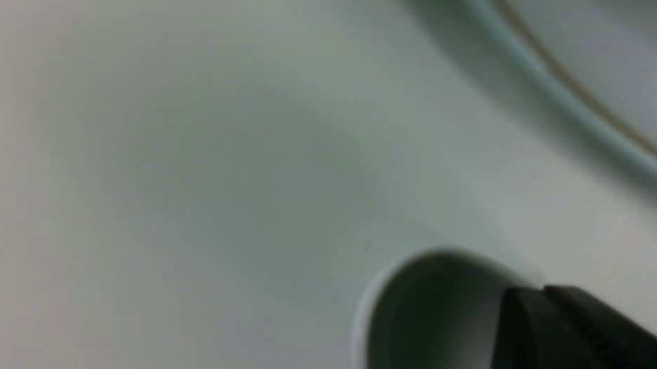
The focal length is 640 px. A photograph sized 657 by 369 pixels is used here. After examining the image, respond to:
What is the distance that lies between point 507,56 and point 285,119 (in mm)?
46

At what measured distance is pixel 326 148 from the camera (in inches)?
5.10

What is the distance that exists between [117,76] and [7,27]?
0.02 meters

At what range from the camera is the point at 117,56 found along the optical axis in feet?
0.41

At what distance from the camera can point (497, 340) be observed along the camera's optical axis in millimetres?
122

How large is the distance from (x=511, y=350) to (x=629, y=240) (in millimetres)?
43

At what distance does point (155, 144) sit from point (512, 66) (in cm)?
7.4

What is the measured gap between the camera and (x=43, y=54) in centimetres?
12.5

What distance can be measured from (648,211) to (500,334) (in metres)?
0.04

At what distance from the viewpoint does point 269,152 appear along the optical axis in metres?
0.13

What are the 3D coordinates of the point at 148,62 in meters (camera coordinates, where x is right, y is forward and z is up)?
(-0.036, 0.127, 0.025)

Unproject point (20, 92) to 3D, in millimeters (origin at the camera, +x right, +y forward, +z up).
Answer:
(-62, 126, 19)

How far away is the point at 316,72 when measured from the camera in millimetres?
128

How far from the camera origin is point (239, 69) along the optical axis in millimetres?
127

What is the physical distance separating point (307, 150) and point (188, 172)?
0.97 inches

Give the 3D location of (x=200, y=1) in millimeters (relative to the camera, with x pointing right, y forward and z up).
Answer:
(-25, 126, 37)

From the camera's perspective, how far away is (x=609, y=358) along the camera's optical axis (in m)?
0.10

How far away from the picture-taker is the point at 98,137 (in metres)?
0.13
